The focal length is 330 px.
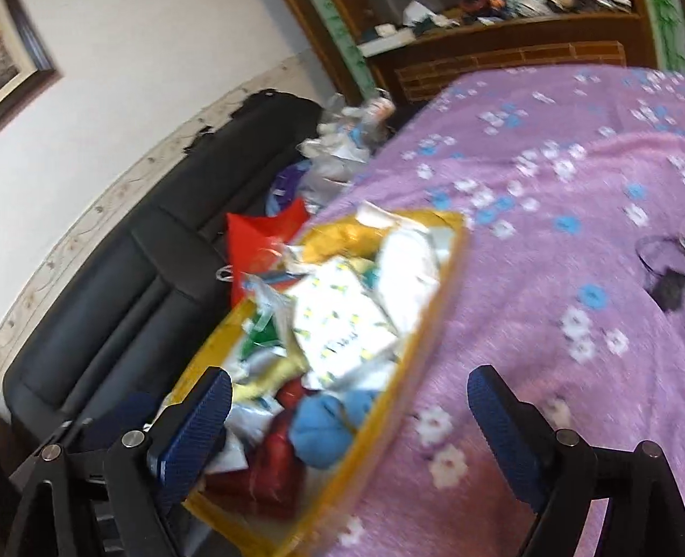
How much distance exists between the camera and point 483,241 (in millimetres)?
272

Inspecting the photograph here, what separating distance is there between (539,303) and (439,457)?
12.6cm

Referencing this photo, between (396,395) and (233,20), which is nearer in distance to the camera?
(396,395)

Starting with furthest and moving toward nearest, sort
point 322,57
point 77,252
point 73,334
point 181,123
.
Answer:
point 322,57
point 181,123
point 77,252
point 73,334

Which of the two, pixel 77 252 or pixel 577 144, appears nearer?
pixel 577 144

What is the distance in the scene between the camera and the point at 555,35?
0.74 metres

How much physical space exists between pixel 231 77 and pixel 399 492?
5.508 ft

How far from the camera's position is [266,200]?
1.22 metres

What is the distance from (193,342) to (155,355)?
0.454 ft

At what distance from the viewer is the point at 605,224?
215mm

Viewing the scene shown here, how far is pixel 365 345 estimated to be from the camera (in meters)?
0.20

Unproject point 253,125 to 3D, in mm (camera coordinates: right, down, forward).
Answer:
(-368, -628, 1235)

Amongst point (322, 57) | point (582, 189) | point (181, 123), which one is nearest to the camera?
point (582, 189)

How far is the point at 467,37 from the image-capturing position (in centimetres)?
94.8

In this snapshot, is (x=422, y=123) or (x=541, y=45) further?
(x=541, y=45)

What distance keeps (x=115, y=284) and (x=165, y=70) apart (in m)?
0.94

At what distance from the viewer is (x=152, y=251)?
961mm

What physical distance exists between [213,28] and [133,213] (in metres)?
1.00

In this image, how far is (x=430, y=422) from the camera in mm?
182

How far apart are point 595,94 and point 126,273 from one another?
127.7 cm

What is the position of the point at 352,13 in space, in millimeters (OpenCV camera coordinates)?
(39, -1201, 1152)

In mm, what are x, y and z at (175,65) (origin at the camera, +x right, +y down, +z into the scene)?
(-741, -937, 1107)

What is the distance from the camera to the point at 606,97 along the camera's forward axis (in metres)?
0.34
